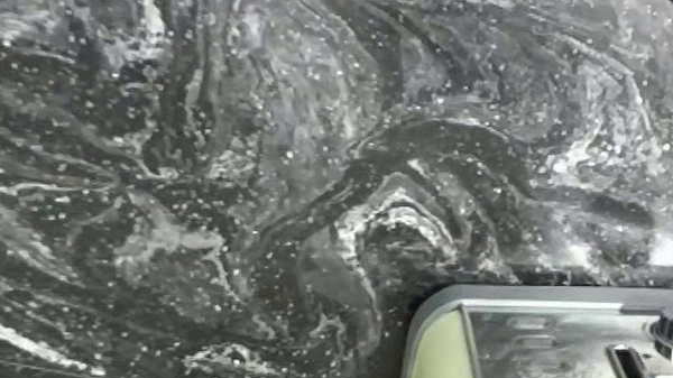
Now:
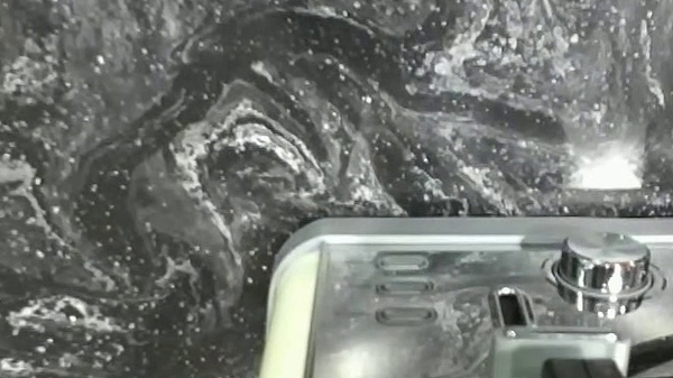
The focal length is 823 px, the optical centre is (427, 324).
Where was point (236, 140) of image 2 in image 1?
[389, 220]
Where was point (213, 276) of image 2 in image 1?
[357, 330]
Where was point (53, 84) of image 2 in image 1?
[249, 172]
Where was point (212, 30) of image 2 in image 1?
[380, 134]
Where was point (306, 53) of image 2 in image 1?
[453, 153]
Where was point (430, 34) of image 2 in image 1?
[552, 140]
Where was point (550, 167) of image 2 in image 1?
[640, 247]
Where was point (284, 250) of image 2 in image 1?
[423, 310]
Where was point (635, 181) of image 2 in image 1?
out of view
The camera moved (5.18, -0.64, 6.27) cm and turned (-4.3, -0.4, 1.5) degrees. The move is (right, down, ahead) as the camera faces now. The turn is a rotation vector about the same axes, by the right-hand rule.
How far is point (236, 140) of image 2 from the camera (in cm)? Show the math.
Same point in image 1: (389, 220)
Lens distortion: small
Without the rotation = (389, 220) rotated by (4.3, 0.4, -1.5) degrees = (391, 158)
Parallax in x = 391 − 236 = 155 px
Pixels from centre = 391 − 427 = -36 px
Depth = (focal length × move right − pixels from centre × move ahead) ÷ parallax = (823 × 5.18 − (-36) × 6.27) ÷ 155 = (4263.14 − (-225.72)) ÷ 155 = 4488.86 ÷ 155 = 29.0 cm
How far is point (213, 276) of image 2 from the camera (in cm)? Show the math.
Same point in image 1: (357, 330)
Lens distortion: small
Without the rotation = (357, 330) rotated by (4.3, 0.4, -1.5) degrees = (362, 270)
Parallax in x = 362 − 213 = 149 px
Pixels from centre = 362 − 427 = -65 px
Depth = (focal length × move right − pixels from centre × move ahead) ÷ parallax = (823 × 5.18 − (-65) × 6.27) ÷ 149 = (4263.14 − (-407.55)) ÷ 149 = 4670.69 ÷ 149 = 31.3 cm
